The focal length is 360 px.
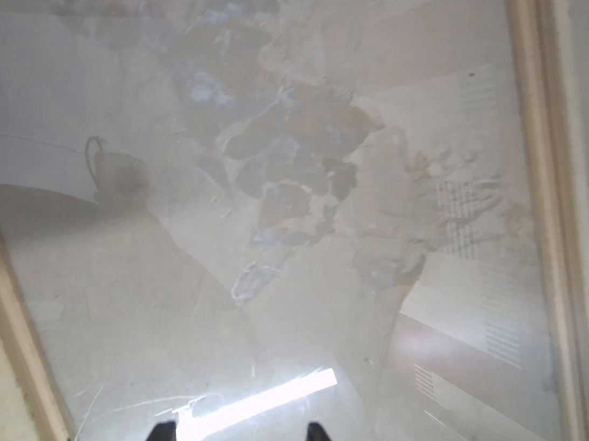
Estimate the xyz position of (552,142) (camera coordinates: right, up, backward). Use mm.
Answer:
(165, 47, -270)

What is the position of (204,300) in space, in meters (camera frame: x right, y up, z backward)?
(-0.045, -0.036, -0.170)

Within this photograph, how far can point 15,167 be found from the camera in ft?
0.436

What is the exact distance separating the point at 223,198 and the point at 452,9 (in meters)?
0.169

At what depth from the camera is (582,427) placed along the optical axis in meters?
0.301

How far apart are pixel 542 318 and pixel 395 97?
0.180m

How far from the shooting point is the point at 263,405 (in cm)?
18.6

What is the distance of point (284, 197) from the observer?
18.6 cm

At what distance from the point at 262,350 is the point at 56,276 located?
10.3 cm

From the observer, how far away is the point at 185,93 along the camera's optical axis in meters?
0.163

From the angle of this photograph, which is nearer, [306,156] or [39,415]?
[39,415]

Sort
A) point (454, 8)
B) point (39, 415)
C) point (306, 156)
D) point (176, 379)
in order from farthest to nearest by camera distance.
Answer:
1. point (454, 8)
2. point (306, 156)
3. point (176, 379)
4. point (39, 415)

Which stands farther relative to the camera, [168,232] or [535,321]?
[535,321]

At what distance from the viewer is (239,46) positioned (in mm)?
173

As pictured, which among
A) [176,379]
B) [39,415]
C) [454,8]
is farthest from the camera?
[454,8]

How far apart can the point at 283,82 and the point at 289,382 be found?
0.145 metres

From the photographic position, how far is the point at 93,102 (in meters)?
0.145

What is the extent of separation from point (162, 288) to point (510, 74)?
240 millimetres

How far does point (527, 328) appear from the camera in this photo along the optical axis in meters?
0.270

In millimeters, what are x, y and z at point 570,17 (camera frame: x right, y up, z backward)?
(175, 122, -271)

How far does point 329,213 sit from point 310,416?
105 mm

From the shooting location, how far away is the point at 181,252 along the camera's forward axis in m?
0.164

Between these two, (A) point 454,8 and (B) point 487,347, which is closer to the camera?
(A) point 454,8
